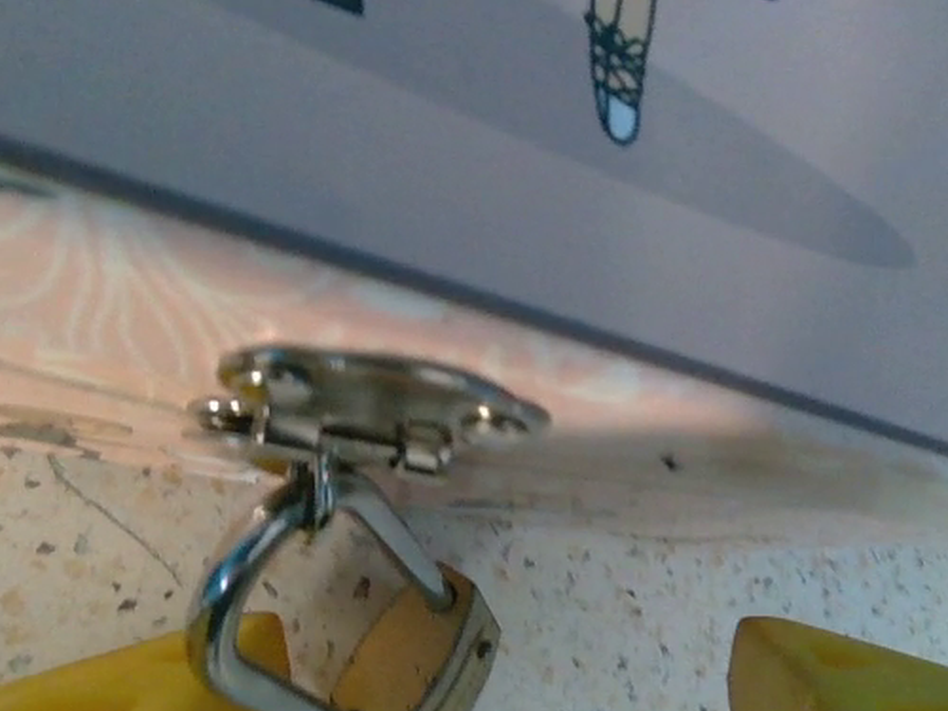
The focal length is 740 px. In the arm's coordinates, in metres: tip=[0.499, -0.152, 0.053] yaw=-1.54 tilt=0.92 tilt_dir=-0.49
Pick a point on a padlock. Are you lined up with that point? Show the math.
Padlock: at (387, 662)
Where the gripper would land if it went straight down: (465, 652)
Gap right in the image ≈ -0.008 m
Gap up in the image ≈ -0.002 m
Image right, in the arm's axes = (cos(yaw), sin(yaw)) = (cos(-1.54), sin(-1.54)) = (0.031, -1.000)
Image up, in the arm's axes = (-sin(yaw), cos(yaw)) = (1.000, 0.031)
Move = gap right · image right + gap up · image up = -0.008 · (0.031, -1.000) + (-0.002) · (1.000, 0.031) = (-0.002, 0.008) m
Goal = tip + move = (0.499, -0.152) + (-0.002, 0.008) = (0.497, -0.144) m
Length of the move = √((-0.002)² + 0.008²) = 0.008 m
Lined up (within 0.02 m)? 0.008 < 0.02, so yes
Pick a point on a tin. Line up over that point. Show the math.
Tin: at (744, 122)
Where the gripper would land if it went straight down: (465, 652)
Gap right in the image ≈ -0.008 m, ignoring height (the point only appears right of the landing spot because of the viewpoint)
Gap up in the image ≈ 0.046 m
Image right, in the arm's axes = (cos(yaw), sin(yaw)) = (cos(-1.54), sin(-1.54)) = (0.031, -1.000)
Image up, in the arm's axes = (-sin(yaw), cos(yaw)) = (1.000, 0.031)
Move = gap right · image right + gap up · image up = -0.008 · (0.031, -1.000) + 0.046 · (1.000, 0.031) = (0.046, 0.009) m
Goal = tip + move = (0.499, -0.152) + (0.046, 0.009) = (0.545, -0.143) m
Length of the move = √(0.046² + 0.009²) = 0.047 m
Already lined up (within 0.02 m)? 0.047 ≥ 0.02, so no
